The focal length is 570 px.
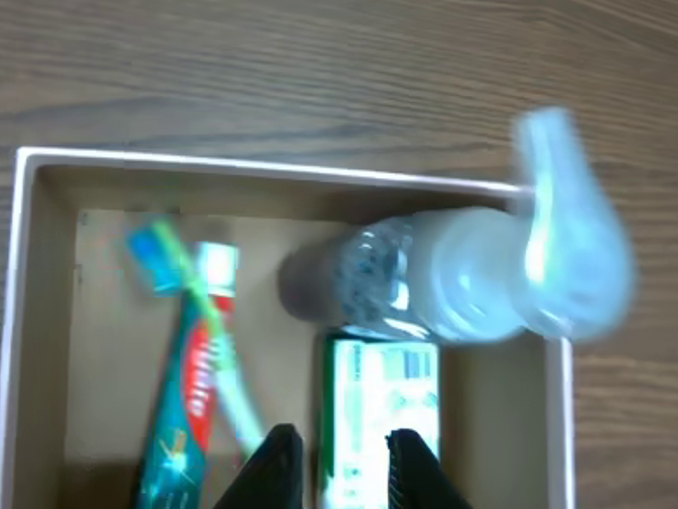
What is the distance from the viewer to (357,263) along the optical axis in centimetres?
19.0

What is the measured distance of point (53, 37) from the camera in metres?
0.26

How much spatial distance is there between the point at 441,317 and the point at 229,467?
0.15 meters

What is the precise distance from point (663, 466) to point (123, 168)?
34.7cm

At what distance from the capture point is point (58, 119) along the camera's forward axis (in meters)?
0.26

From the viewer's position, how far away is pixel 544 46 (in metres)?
0.34

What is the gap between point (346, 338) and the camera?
0.26 m

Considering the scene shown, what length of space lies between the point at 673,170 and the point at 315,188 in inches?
10.74

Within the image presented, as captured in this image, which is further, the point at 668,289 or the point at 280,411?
the point at 668,289

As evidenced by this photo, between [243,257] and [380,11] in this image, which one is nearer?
[243,257]

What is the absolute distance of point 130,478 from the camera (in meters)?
0.25

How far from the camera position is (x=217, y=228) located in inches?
10.80

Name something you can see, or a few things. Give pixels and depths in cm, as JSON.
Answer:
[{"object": "container", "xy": [11, 369], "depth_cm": 15.6}, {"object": "toothpaste tube", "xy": [182, 441], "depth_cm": 24.6}, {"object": "toothbrush", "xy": [235, 396], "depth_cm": 27.0}]

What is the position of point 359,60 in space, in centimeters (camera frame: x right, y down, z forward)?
(1.1, -10.4, 30.4)

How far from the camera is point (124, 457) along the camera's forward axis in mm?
254

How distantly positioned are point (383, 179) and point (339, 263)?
33 mm

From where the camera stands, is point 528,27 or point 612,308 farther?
point 528,27

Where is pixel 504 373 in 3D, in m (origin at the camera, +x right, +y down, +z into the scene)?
(0.069, 0.050, 0.236)
